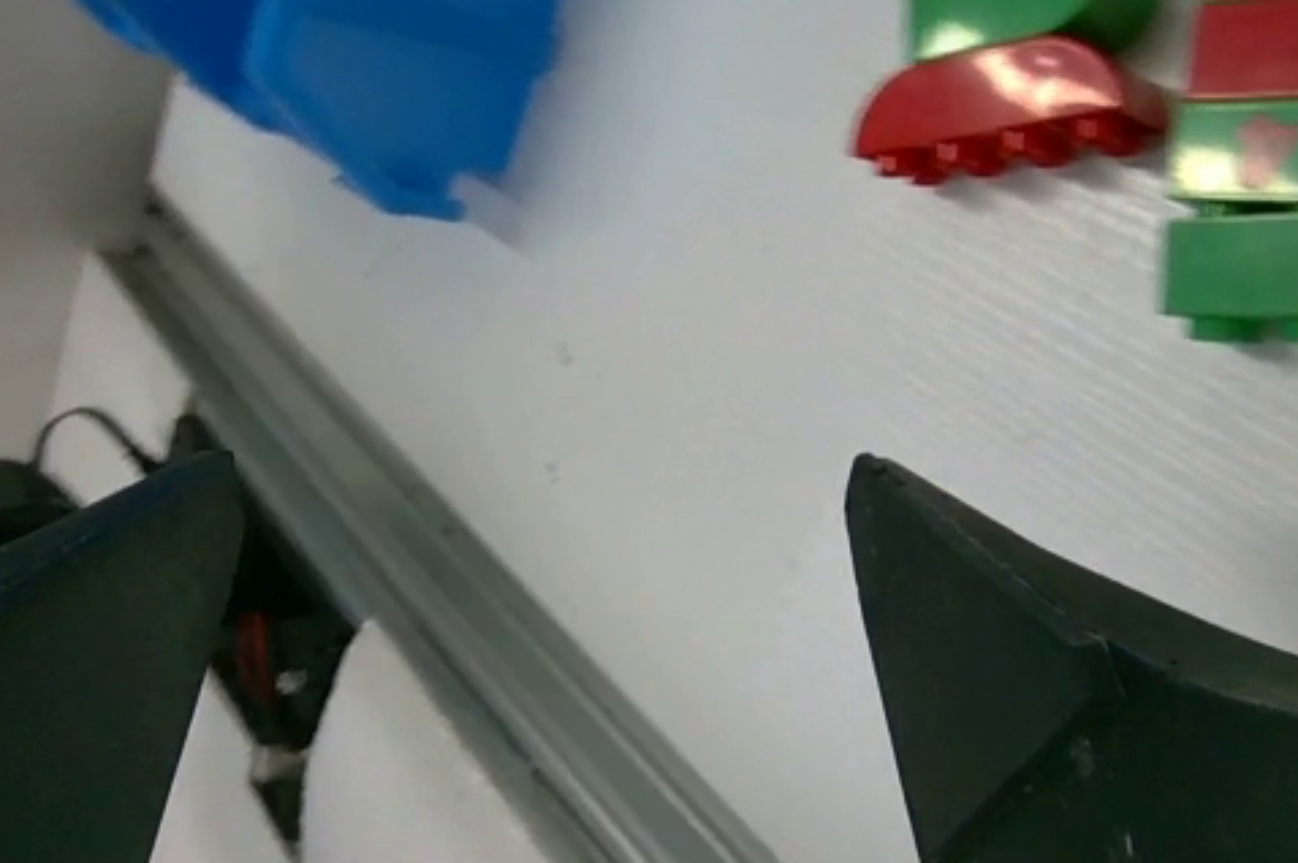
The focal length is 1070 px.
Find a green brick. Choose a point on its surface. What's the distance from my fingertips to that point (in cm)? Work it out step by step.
Where the fingertips would meet: pixel (538, 482), depth ≈ 14.9 cm
Green brick: pixel (1247, 150), depth ≈ 19.6 cm
Forward = object depth - fingertip depth = 19.6 - 14.9 = 4.7 cm
Right of the fingertips ≈ 13.0 cm
Down from the fingertips ≈ -5.5 cm
Distance = √(forward² + right² + down²) = √(4.7² + 13.0² + (-5.5)²) = 14.9 cm
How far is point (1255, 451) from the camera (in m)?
0.22
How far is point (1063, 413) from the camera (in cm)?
25.0
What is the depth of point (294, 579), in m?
0.50
